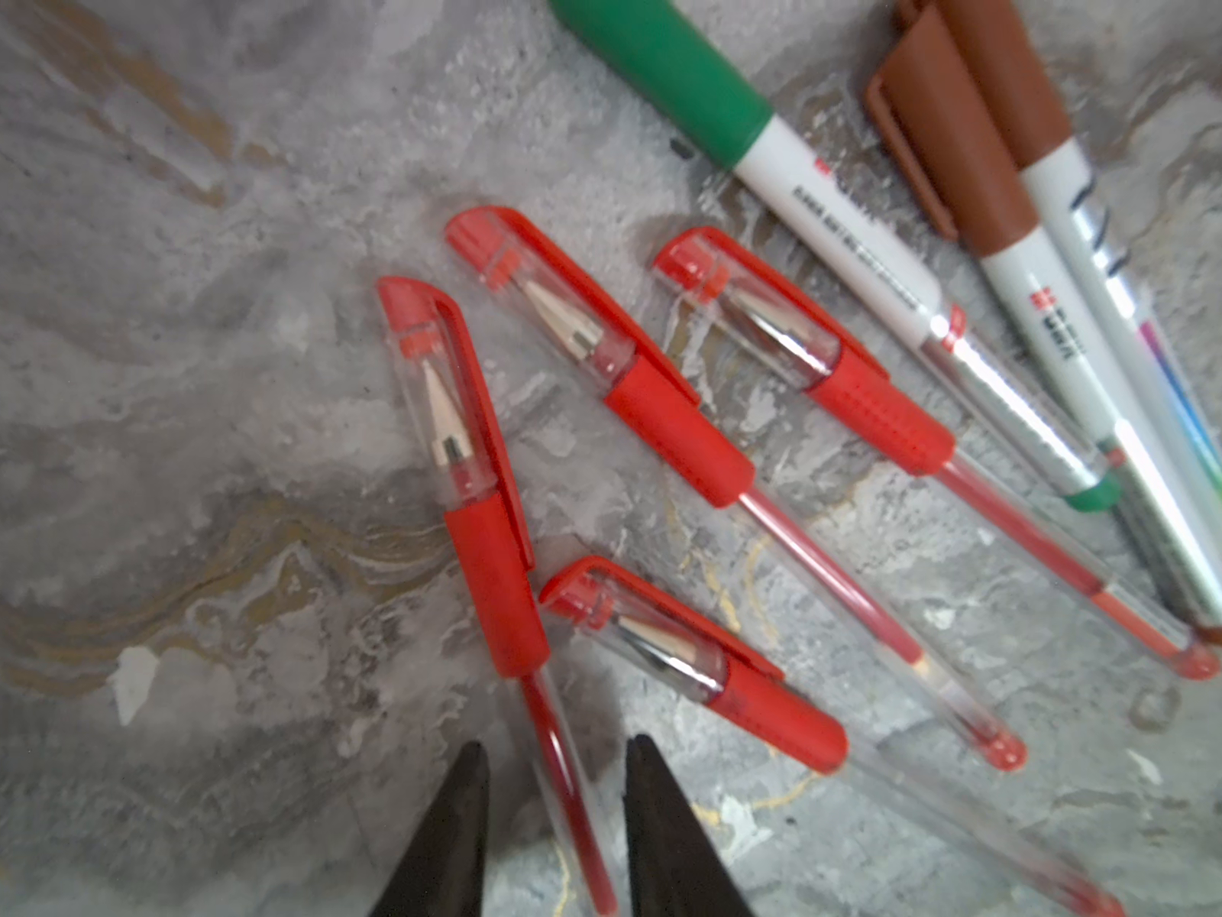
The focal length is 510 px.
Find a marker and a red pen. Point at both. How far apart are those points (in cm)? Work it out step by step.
Marker: at (924, 103), depth ≈ 9.4 cm
Red pen: at (542, 284), depth ≈ 8.7 cm
Gap across the image ≈ 7.7 cm
Depth gap = 9.4 - 8.7 = 0.7 cm
Distance = √(gap across the image² + depth gap²) = √(7.7² + 0.7²) = 7.7 cm
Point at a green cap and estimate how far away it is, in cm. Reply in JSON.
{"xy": [644, 40], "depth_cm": 8.5}
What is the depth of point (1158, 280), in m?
0.113
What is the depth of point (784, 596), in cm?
10.5
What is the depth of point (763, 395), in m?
0.102
